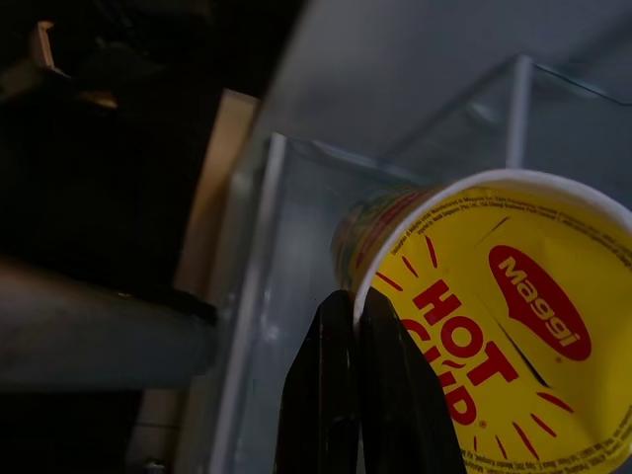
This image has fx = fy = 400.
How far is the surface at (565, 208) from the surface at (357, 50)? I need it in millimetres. 215 millimetres or so.
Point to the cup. (494, 297)
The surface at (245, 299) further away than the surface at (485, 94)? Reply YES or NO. YES
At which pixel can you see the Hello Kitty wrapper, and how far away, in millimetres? I don't see the Hello Kitty wrapper anywhere in the frame.
